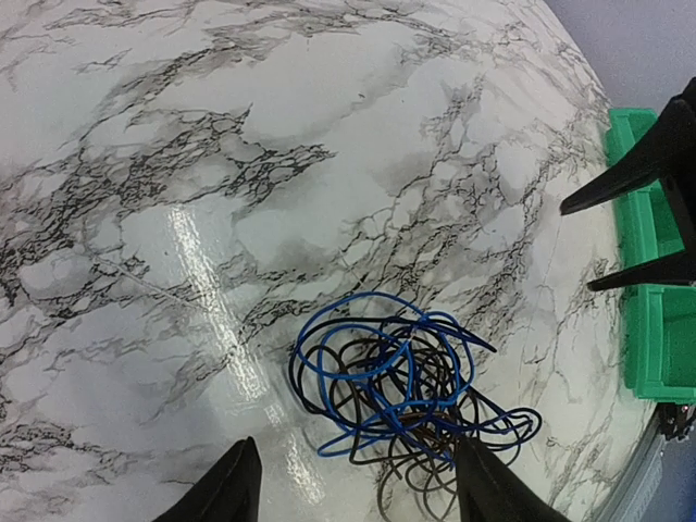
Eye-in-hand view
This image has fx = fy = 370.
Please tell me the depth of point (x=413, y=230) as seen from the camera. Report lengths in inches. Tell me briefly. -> Measured from the camera, point (x=413, y=230) is 8.7 in away.
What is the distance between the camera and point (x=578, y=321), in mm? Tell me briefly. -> Seen from the camera, point (x=578, y=321) lies at a depth of 277 mm.
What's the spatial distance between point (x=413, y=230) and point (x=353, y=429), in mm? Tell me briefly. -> A string stretched from point (x=413, y=230) to point (x=353, y=429) would measure 120 mm.
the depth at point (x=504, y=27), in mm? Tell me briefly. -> The camera is separated from point (x=504, y=27) by 355 mm.
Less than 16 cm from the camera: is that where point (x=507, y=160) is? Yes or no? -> No.
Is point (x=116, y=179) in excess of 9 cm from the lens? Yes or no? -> Yes.
